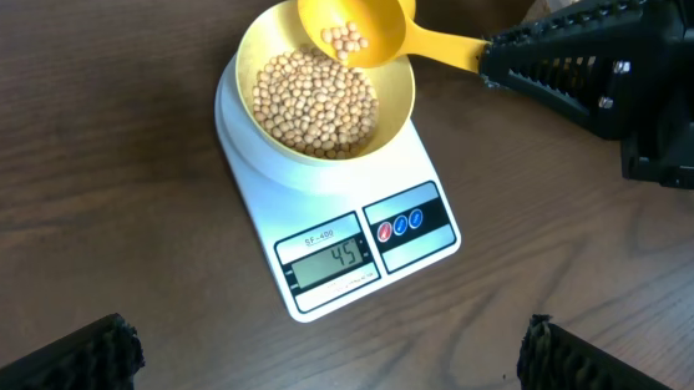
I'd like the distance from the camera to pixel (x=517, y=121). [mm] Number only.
401

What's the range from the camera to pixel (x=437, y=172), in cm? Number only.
36.2

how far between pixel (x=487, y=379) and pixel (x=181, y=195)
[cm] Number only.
28.1

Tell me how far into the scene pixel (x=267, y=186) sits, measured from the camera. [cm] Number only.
29.5

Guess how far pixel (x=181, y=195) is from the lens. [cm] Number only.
30.0

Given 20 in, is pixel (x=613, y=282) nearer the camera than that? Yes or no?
Yes.

